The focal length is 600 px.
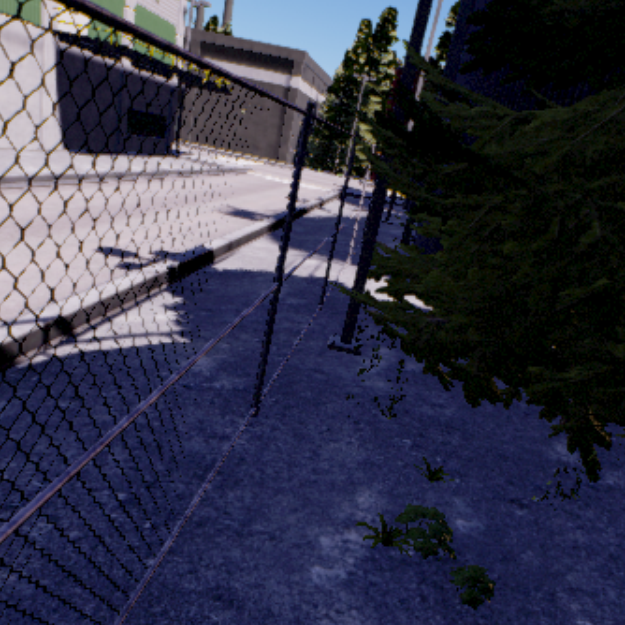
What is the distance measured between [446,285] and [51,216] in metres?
11.8

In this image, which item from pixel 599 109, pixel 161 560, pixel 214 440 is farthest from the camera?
pixel 599 109

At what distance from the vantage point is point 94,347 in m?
8.24

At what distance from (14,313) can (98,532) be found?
5.26m

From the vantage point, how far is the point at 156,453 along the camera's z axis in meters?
5.33

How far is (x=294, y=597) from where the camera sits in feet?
12.7

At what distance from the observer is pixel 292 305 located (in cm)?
1141

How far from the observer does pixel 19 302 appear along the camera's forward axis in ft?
29.2

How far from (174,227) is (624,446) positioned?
44.0 ft

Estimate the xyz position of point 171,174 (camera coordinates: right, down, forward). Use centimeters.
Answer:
(-724, -673, 3183)

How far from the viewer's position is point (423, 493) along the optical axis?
5.60 meters

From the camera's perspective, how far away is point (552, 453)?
7.14 meters

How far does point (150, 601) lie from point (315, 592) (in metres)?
1.13

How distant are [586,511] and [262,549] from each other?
354 cm

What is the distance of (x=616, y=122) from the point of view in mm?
6506

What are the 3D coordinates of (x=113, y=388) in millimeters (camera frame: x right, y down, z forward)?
(-2233, 887, 6616)

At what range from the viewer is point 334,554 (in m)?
4.41

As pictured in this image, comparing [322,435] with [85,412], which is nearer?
[85,412]

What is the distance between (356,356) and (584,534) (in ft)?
14.6

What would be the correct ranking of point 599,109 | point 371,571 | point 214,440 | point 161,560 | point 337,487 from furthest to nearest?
point 599,109, point 214,440, point 337,487, point 371,571, point 161,560

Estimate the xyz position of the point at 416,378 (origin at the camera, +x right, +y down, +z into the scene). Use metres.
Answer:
(1.53, 1.03, 8.78)

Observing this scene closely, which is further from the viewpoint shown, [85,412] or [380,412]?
[380,412]

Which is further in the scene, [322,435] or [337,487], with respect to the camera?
[322,435]
